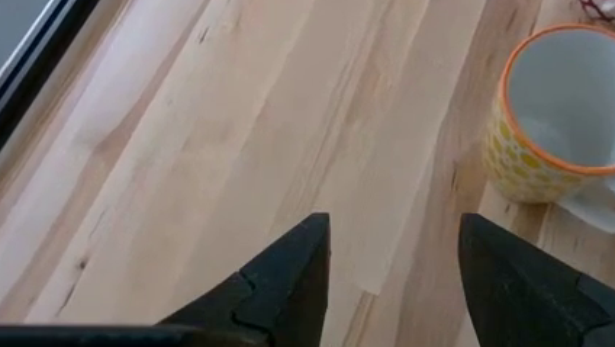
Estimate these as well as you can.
Input: If you counted objects on each side of the photo's vertical midline, which side's count, right or left, would include the orange-rimmed mug?
Output: Right
Input: Suppose two copies of the orange-rimmed mug slid sideways at the same speed in opposite directions. Which way, right or left, is the one that exits the photo first going?
Output: Right
